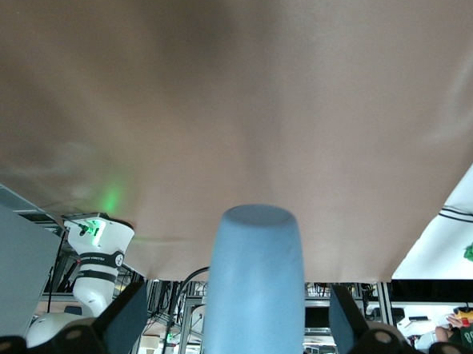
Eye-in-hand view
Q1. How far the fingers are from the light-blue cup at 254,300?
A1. Approximately 13 mm.

